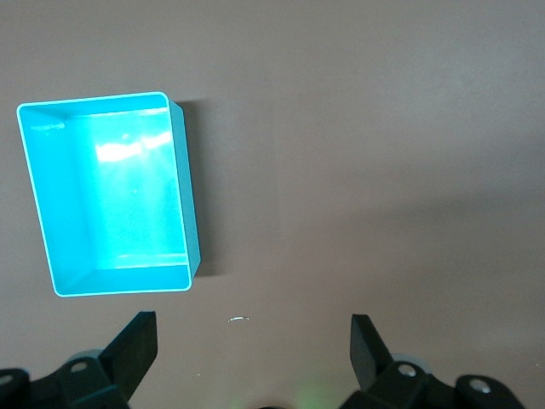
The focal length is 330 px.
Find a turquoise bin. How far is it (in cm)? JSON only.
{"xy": [189, 214], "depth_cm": 59.7}
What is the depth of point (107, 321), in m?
0.680
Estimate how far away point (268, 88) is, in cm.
58.7
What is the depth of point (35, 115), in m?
0.541
